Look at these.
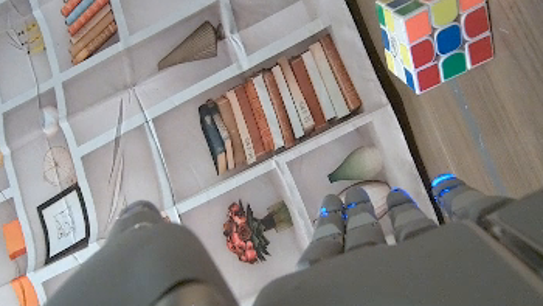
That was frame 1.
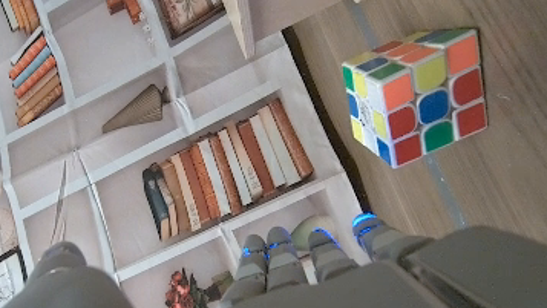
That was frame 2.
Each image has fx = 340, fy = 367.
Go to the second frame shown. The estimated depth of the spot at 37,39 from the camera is 0.61 m.
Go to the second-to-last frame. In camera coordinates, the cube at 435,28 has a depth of 0.23 m.
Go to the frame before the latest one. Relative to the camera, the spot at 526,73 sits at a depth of 0.22 m.
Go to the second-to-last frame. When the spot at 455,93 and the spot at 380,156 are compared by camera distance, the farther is the spot at 380,156.
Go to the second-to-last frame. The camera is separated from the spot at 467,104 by 0.31 m.
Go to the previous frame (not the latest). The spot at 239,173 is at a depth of 0.56 m.
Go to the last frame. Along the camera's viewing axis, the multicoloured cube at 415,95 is 0.23 m out.
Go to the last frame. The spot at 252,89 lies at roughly 0.56 m from the camera.
